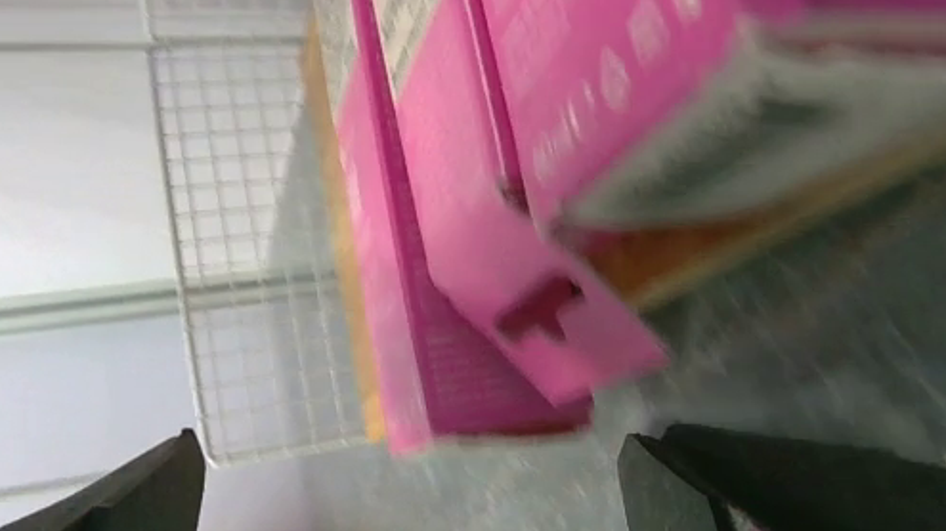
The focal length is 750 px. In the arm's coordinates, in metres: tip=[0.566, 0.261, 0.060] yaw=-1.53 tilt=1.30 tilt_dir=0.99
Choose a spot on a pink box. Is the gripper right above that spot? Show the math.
Pink box: at (446, 381)
Where the gripper would land: (609, 424)
Offset right in the image ≈ 0.018 m (measured parallel to the ground, though from here the point appears left of the landing spot)
Offset up in the image ≈ 0.020 m
Image right, in the arm's axes = (cos(yaw), sin(yaw)) = (cos(-1.53), sin(-1.53)) = (0.041, -0.999)
Image up, in the arm's axes = (-sin(yaw), cos(yaw)) = (0.999, 0.041)
Move = offset right × image right + offset up × image up = 0.018 × (0.041, -0.999) + 0.020 × (0.999, 0.041) = (0.021, -0.017) m
Goal = tip + move = (0.566, 0.261) + (0.021, -0.017) = (0.587, 0.244) m
Distance to move = √(0.021² + (-0.017)²) = 0.027 m
Lined up (within 0.02 m)? 0.027 ≥ 0.02, so no
